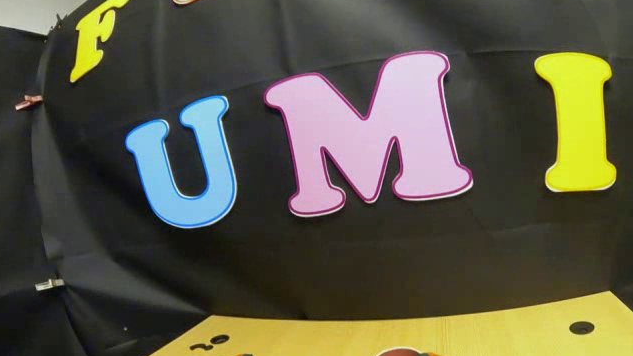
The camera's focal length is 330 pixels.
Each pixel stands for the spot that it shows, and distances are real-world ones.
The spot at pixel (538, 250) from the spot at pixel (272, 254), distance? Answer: 561 mm
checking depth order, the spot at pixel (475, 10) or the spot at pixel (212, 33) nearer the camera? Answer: the spot at pixel (475, 10)
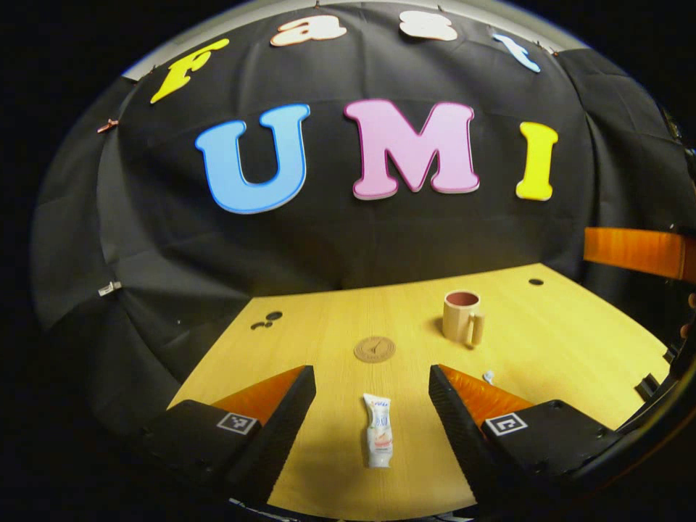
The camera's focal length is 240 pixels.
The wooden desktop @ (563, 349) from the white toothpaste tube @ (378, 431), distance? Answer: 403 mm
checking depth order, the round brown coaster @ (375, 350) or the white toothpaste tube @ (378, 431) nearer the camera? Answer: the white toothpaste tube
